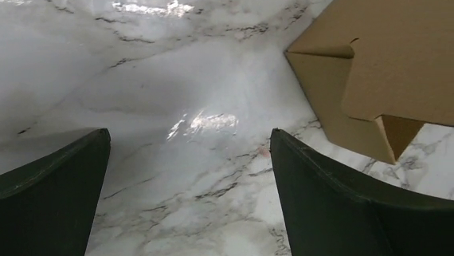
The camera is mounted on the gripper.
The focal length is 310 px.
Q1. Robot self-check: advance 5 cm in gripper direction; still short of the cardboard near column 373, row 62? (Y/N)
A1. N

Q2. how much do we shift the wrist sideways to center the fingers on the cardboard
A2. Right 8.3 cm

